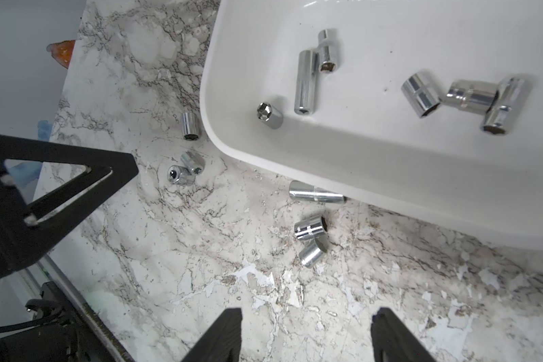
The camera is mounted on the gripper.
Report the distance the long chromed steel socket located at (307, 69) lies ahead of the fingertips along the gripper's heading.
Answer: Roughly 15.6 centimeters.
